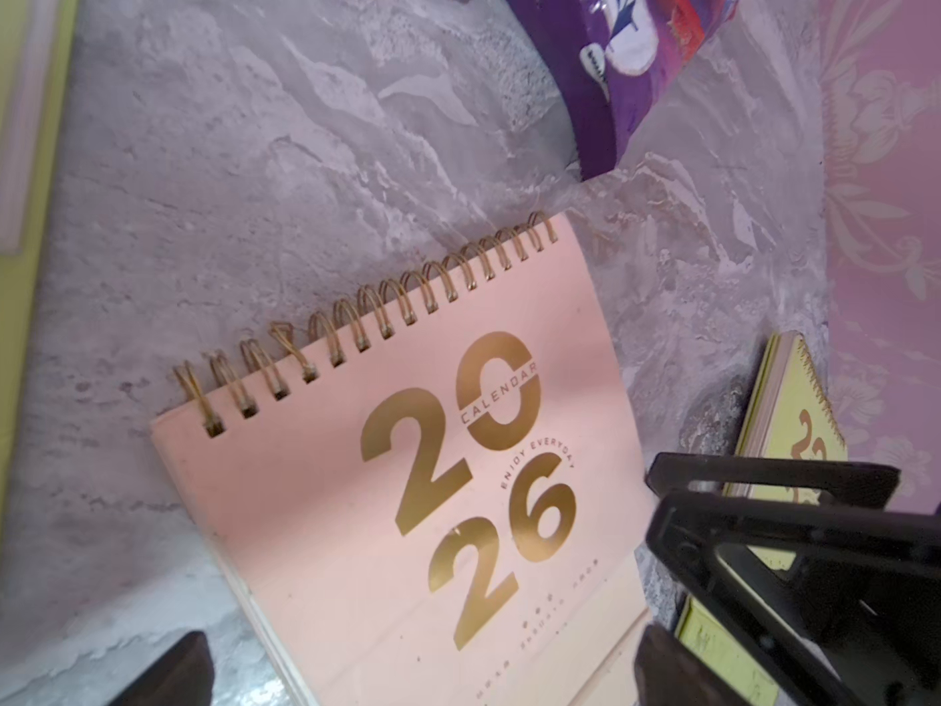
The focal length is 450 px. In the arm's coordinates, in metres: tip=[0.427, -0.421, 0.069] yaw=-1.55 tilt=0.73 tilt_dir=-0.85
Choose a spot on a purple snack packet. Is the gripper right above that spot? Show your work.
Purple snack packet: pixel (616, 48)
Going straight down, the gripper lands at: (354, 585)
Error right in the picture ≈ 0.096 m
Error up in the picture ≈ 0.165 m
Picture right, in the arm's axes = (cos(yaw), sin(yaw)) = (cos(-1.55), sin(-1.55)) = (0.021, -1.000)
Picture up, in the arm's axes = (-sin(yaw), cos(yaw)) = (1.000, 0.021)
Move = error right · picture right + error up · picture up = 0.096 · (0.021, -1.000) + 0.165 · (1.000, 0.021) = (0.167, -0.093) m
New position = tip + move = (0.427, -0.421) + (0.167, -0.093) = (0.594, -0.514) m
Length of the move = √(0.167² + (-0.093)²) = 0.191 m
Lined up (within 0.02 m)? 0.191 ≥ 0.02, so no
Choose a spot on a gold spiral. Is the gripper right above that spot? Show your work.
Gold spiral: pixel (371, 299)
Going straight down, the gripper lands at: (354, 585)
Error right in the picture ≈ 0.009 m
Error up in the picture ≈ 0.076 m
Picture right, in the arm's axes = (cos(yaw), sin(yaw)) = (cos(-1.55), sin(-1.55)) = (0.021, -1.000)
Picture up, in the arm's axes = (-sin(yaw), cos(yaw)) = (1.000, 0.021)
Move = error right · picture right + error up · picture up = 0.009 · (0.021, -1.000) + 0.076 · (1.000, 0.021) = (0.076, -0.007) m
New position = tip + move = (0.427, -0.421) + (0.076, -0.007) = (0.503, -0.428) m
Length of the move = √(0.076² + (-0.007)²) = 0.076 m
Lined up (within 0.02 m)? 0.076 ≥ 0.02, so no
